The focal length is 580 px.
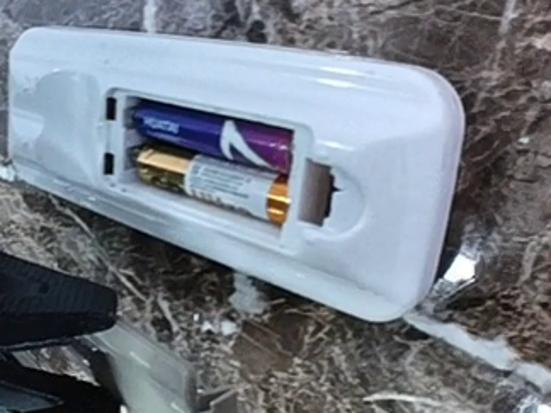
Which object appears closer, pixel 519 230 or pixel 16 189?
pixel 519 230

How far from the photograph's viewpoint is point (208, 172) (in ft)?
0.40

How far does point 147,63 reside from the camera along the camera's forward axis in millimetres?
126

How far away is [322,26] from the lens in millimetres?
121

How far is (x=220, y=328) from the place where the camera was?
155mm

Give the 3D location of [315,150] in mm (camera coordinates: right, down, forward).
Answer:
(7, -10, 105)

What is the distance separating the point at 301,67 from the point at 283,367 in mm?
78

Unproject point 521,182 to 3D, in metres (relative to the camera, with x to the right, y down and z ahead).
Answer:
(0.047, -0.004, 0.105)

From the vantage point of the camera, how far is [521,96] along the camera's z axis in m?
0.10

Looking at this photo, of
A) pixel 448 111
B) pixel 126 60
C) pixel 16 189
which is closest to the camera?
pixel 448 111

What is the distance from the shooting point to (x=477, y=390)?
11.8 centimetres

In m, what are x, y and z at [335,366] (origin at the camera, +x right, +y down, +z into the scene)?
(0.015, 0.038, 0.137)

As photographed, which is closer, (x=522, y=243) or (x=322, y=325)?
(x=522, y=243)

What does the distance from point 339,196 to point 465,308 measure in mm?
39

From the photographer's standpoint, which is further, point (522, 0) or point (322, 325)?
point (322, 325)

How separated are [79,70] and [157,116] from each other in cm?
2.8

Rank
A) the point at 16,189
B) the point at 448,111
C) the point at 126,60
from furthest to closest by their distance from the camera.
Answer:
the point at 16,189, the point at 126,60, the point at 448,111

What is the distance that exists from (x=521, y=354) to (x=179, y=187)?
8.2 cm

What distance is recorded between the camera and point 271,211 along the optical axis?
0.12m

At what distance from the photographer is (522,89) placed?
0.10 m

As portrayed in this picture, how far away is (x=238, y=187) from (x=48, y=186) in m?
0.07

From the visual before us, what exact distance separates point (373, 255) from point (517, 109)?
39mm

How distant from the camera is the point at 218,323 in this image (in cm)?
15.5
